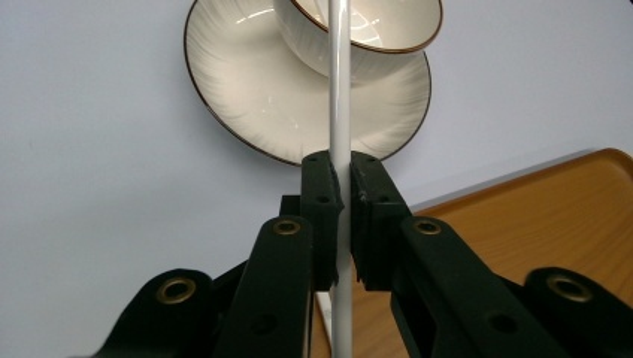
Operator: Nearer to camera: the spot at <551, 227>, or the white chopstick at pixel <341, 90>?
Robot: The white chopstick at pixel <341, 90>.
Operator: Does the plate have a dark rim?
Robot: Yes, it does.
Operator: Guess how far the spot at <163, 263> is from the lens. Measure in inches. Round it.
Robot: 7 inches.
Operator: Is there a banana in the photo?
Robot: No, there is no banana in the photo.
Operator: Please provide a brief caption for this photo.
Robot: Gripper holding a white rod near tableware
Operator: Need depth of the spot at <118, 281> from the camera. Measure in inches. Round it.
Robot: 7 inches.
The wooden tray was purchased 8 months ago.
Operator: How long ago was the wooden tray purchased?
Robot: 8 months ago
